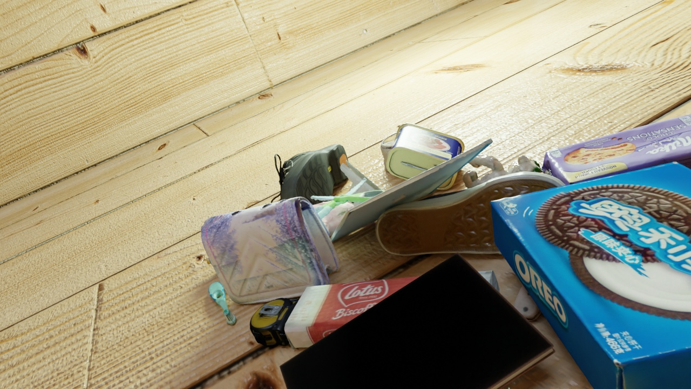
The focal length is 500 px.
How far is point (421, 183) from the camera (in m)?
0.640
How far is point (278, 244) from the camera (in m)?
0.623
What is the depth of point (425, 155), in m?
0.773
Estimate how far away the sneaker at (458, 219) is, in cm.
60.9
